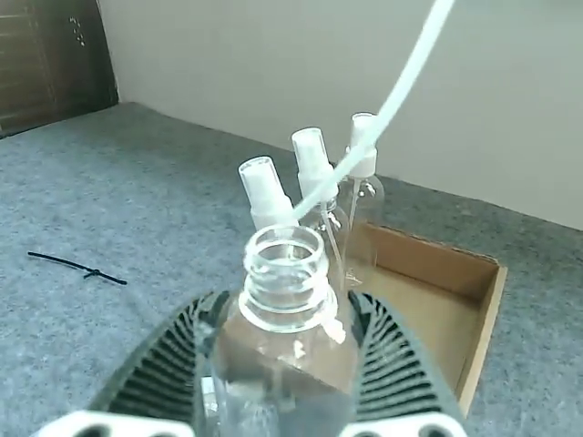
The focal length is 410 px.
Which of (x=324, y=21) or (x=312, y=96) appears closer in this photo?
(x=324, y=21)

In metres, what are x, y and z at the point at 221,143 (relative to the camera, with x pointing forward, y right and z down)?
(0.590, -0.116, -0.109)

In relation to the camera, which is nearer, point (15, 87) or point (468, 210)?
point (468, 210)

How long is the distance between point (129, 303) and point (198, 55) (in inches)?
15.73

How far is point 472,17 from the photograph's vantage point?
0.387 m

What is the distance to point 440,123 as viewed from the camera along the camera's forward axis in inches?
17.71

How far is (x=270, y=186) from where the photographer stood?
0.696 feet

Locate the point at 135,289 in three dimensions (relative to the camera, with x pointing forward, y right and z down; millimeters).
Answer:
(338, -137, 58)

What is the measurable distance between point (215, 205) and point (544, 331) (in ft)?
1.070

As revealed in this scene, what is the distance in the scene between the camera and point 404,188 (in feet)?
1.605

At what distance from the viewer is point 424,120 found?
1.503 feet

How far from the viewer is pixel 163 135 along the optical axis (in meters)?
0.613

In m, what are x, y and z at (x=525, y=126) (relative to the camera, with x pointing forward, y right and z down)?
(0.407, 0.220, -0.092)

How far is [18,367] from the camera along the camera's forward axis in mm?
275

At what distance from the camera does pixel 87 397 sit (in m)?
0.258

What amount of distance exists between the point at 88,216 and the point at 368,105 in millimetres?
332

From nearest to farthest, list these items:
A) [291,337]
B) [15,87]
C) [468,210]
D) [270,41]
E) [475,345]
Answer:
1. [291,337]
2. [475,345]
3. [468,210]
4. [270,41]
5. [15,87]

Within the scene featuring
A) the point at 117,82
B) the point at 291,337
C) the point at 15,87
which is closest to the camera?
the point at 291,337

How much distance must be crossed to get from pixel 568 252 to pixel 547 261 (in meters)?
0.031

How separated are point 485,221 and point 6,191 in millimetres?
530

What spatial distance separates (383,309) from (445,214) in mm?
360

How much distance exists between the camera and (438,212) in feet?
1.464

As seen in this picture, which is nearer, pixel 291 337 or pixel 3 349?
pixel 291 337
